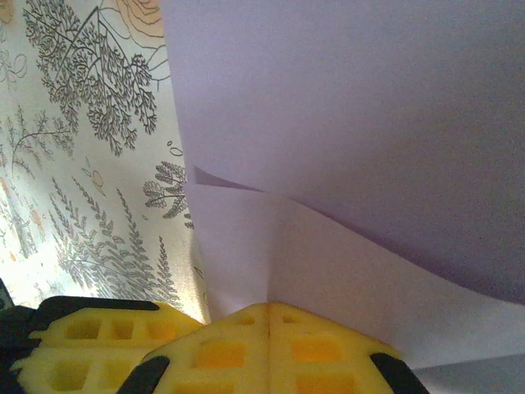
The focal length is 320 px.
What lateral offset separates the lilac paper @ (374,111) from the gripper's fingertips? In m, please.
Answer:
0.018 to the right
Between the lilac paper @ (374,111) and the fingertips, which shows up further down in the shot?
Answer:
the fingertips
